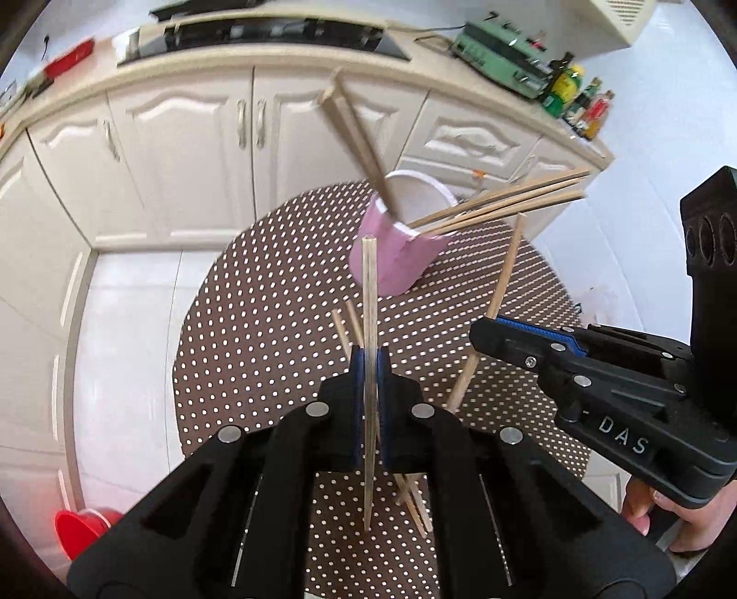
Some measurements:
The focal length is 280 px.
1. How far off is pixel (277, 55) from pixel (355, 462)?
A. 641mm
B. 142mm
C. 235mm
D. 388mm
A
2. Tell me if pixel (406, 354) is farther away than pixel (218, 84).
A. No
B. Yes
A
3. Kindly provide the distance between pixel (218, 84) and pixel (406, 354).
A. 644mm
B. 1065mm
A
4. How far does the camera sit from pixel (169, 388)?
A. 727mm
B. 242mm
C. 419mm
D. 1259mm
A
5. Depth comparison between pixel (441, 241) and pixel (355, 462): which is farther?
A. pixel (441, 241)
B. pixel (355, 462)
A
